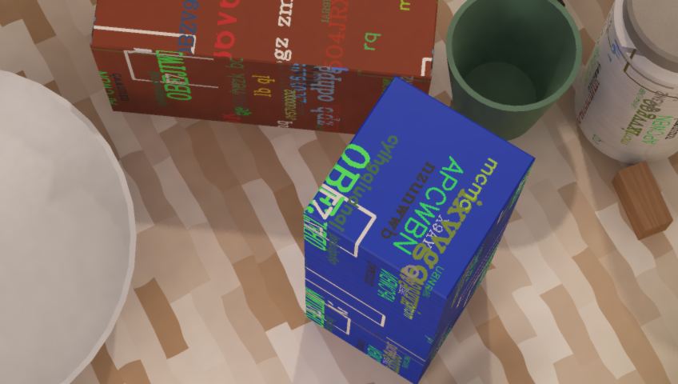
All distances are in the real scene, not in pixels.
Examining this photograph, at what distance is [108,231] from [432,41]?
0.195 m

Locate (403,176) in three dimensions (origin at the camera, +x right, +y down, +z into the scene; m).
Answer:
(0.026, -0.006, 0.641)

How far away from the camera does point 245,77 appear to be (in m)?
0.786

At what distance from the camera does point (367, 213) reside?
636 millimetres

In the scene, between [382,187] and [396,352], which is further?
[396,352]

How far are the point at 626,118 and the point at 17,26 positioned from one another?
1.110 ft

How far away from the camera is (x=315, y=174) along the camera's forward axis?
2.778 feet

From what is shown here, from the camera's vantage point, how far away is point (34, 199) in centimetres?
83.5

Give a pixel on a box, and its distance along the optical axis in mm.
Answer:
[408,227], 635 mm

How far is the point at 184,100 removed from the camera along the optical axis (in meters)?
0.828

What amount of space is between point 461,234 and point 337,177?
2.20 inches

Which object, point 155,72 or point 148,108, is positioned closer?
point 155,72

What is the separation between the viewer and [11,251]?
827 mm

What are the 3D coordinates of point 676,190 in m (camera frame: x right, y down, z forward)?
(0.183, -0.001, 0.847)

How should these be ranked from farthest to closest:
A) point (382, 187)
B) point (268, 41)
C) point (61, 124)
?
point (61, 124), point (268, 41), point (382, 187)

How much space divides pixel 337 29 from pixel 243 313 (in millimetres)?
161

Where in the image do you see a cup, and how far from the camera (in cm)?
(511, 62), 86.1 cm

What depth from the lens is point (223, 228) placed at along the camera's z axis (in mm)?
837

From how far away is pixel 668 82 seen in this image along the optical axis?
733mm
